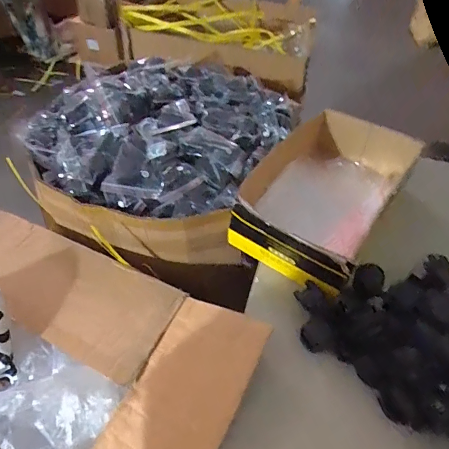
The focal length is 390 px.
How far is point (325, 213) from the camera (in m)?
0.647
